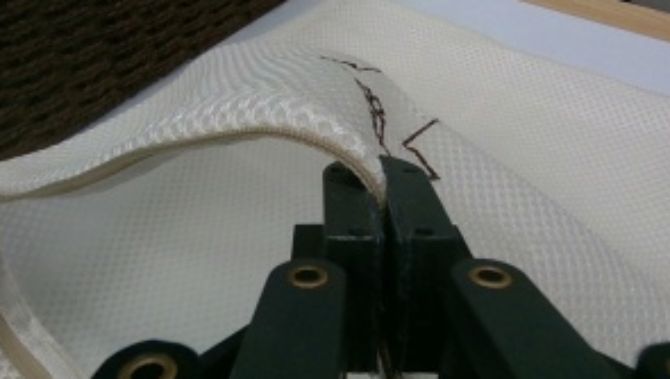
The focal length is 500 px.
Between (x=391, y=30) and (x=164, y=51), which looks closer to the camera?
(x=164, y=51)

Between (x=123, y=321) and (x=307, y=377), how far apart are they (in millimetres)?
168

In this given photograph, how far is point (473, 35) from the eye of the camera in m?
0.331

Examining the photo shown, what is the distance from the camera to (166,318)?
0.647 feet

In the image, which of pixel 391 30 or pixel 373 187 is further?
pixel 391 30

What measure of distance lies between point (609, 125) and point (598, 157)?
2.8 cm

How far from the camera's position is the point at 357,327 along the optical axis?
0.081 m

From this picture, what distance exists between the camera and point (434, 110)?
0.286 meters

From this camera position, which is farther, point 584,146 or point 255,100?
point 584,146

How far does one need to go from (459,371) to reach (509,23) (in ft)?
1.111

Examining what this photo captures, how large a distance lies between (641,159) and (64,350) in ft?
0.919

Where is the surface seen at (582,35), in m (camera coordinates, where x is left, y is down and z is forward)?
(-0.175, -0.110, 0.345)

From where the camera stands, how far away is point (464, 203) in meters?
0.191

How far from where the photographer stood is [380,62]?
32.0 centimetres

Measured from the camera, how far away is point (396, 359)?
83 millimetres

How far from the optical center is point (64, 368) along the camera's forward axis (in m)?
0.177

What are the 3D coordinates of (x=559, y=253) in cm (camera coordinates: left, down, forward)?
(-8.4, 2.4, 18.8)

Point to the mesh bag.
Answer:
(578, 153)
